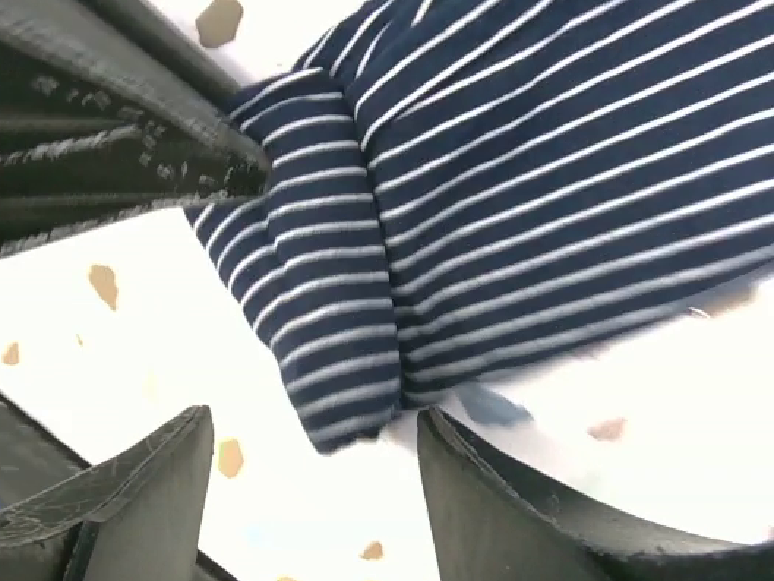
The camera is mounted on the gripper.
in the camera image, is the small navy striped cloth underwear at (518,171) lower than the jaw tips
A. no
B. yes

A.

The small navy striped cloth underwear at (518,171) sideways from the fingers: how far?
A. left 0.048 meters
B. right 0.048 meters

B.

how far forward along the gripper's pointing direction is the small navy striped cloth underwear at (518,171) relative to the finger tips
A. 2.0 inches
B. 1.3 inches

B.

